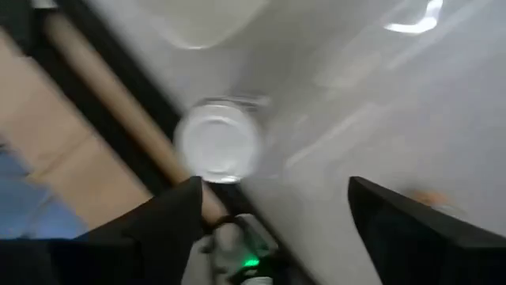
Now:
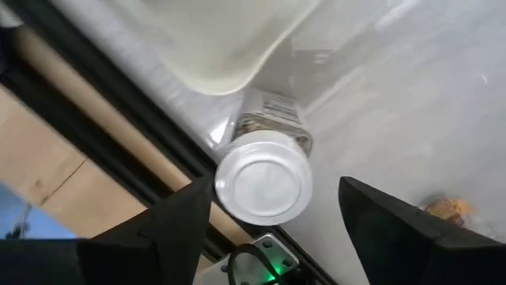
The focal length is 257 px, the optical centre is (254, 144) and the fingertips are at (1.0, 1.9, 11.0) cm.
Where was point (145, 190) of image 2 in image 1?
[137, 166]
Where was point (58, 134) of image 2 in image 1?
[72, 106]
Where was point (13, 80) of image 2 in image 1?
[39, 54]
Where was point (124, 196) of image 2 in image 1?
[119, 174]
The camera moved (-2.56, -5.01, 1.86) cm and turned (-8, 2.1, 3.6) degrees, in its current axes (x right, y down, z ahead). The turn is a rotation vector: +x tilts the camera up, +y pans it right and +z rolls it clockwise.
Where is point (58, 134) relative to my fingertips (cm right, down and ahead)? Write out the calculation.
Same point in image 1: (72, 106)
Lens distortion: small
Corrected for the turn = (72, 106) rotated by (8, -2.1, -3.6) degrees = (49, 79)
Disparity in y = 79 − 134 = -55 px
Pixels from centre = 79 − 144 = -65 px
Depth = (focal length × move down − pixels from centre × move ahead) / disparity = (257 × (-5.01) − (-65) × 1.86) / (-55) = (-1287.57 − (-120.9)) / (-55) = -1166.67 / (-55) = 21.2 cm
Right of the camera ≈ -16.4 cm
Down from the camera ≈ -0.9 cm
From the fingertips = (right, down, depth) − fingertips = (-16.4, -0.9, 21.2) − (1.0, 1.9, 11.0) = (-17.4, -2.8, 10.2) cm
Between the fingers? no
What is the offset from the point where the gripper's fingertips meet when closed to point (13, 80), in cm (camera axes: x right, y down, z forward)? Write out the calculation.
Same point in image 1: (39, 54)
Lens distortion: small
Corrected for the turn = (39, 54) rotated by (8, -2.1, -3.6) degrees = (2, 23)
Disparity in y = 23 − 80 = -57 px
Pixels from centre = 23 − 144 = -121 px
Depth = (focal length × move down − pixels from centre × move ahead) / disparity = (257 × (-5.01) − (-121) × 1.86) / (-57) = (-1287.57 − (-225.06)) / (-57) = -1062.51 / (-57) = 18.6 cm
Right of the camera ≈ -17.7 cm
Down from the camera ≈ -4.7 cm
From the fingertips = (right, down, depth) − fingertips = (-17.7, -4.7, 18.6) − (1.0, 1.9, 11.0) = (-18.7, -6.6, 7.6) cm
Between the fingers? no
